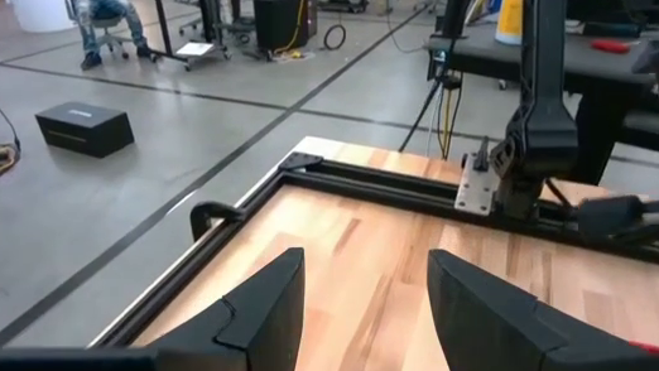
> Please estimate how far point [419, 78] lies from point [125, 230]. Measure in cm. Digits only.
274.4
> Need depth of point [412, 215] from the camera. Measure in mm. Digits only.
619
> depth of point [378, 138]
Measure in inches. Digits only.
107.4
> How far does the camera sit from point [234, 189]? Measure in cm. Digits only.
223.0
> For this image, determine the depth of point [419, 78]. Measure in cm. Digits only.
367.7
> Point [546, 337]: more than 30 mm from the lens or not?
yes
